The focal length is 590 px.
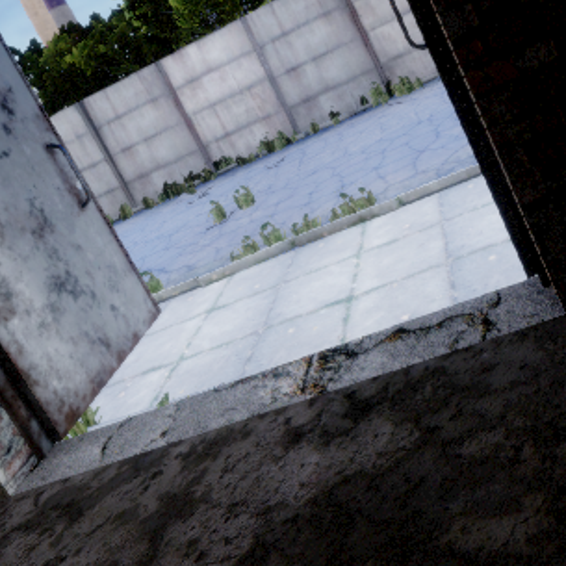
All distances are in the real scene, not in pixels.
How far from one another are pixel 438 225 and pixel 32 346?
4431 mm

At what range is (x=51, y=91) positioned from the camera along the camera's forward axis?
2121 centimetres

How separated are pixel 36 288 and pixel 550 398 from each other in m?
2.51

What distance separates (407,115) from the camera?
483 inches

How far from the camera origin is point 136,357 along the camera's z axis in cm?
732

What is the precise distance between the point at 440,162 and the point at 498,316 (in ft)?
21.4

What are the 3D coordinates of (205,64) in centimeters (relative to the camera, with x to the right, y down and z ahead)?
(-225, -630, 1642)

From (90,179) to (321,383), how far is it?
17920mm

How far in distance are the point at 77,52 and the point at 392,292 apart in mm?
17529

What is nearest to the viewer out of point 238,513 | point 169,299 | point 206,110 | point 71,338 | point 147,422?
point 238,513

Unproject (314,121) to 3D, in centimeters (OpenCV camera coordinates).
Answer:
(92, -462, 1646)

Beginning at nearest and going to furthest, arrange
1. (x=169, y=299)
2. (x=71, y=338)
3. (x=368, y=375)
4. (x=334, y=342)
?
(x=368, y=375) → (x=71, y=338) → (x=334, y=342) → (x=169, y=299)

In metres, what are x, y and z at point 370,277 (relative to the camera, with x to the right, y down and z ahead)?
(0.89, -0.08, 6.04)

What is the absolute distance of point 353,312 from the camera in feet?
18.2

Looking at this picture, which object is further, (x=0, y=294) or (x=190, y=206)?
(x=190, y=206)

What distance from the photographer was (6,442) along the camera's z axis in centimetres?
291

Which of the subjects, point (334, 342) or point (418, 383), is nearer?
point (418, 383)

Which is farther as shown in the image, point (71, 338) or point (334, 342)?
point (334, 342)

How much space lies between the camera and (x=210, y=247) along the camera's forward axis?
10.2 meters

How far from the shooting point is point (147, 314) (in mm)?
3970

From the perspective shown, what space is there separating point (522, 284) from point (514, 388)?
0.57 metres

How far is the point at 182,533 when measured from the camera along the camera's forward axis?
204 cm

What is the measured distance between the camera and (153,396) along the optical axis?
6.15 meters
